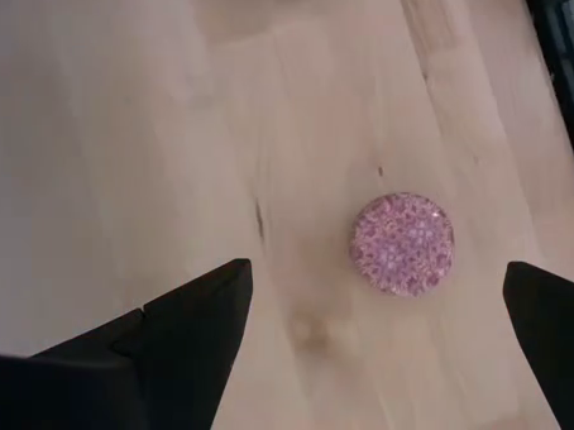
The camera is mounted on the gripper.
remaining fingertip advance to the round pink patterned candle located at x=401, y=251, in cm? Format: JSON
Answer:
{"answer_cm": 13}
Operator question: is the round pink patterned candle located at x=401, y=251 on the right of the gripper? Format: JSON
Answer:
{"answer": true}
